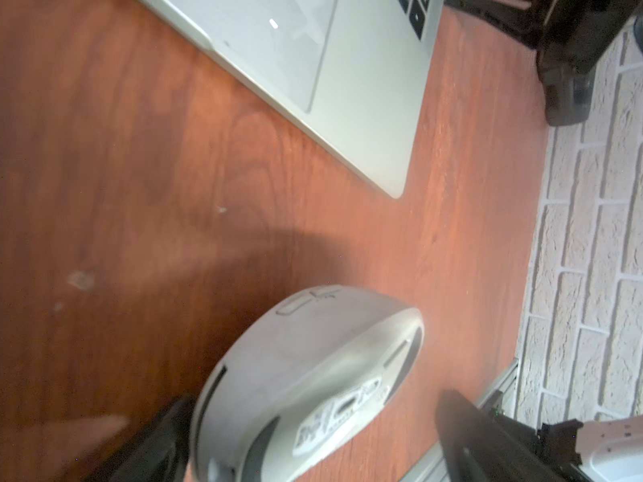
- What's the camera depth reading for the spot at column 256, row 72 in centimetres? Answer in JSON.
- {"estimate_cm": 10.0}
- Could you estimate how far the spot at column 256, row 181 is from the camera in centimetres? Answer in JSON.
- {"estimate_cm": 10.9}
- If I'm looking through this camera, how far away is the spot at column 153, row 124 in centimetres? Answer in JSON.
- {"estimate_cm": 8.2}
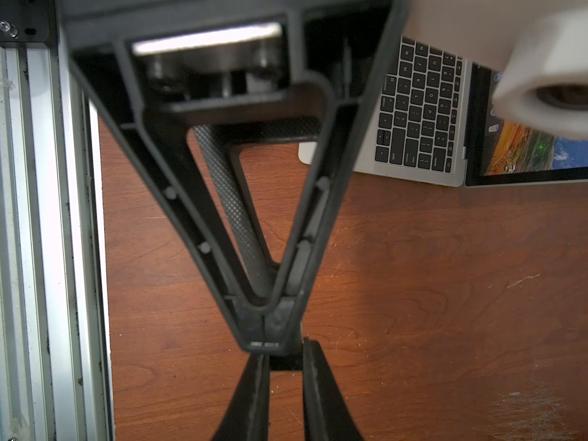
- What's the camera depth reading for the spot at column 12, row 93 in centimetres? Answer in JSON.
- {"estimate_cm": 24.4}
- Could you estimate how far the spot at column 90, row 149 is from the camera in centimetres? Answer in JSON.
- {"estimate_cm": 26.2}
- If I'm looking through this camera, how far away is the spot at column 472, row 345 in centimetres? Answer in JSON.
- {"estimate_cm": 34.5}
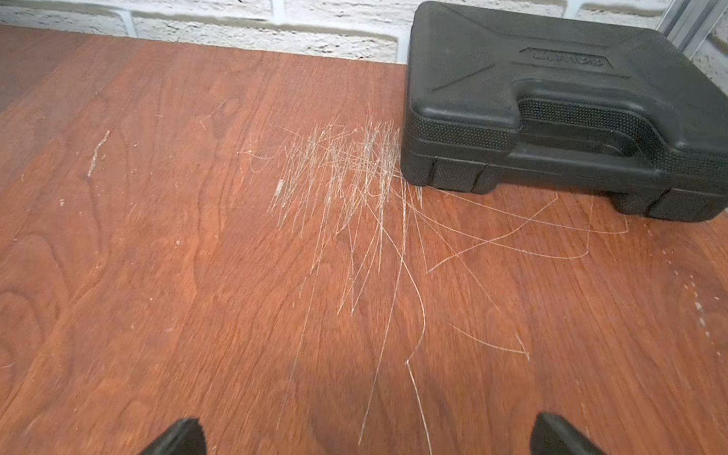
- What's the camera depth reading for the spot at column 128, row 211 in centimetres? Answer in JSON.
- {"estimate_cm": 24.2}
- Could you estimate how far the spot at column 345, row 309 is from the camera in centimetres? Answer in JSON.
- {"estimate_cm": 20.2}
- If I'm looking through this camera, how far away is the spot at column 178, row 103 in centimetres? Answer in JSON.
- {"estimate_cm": 32.8}
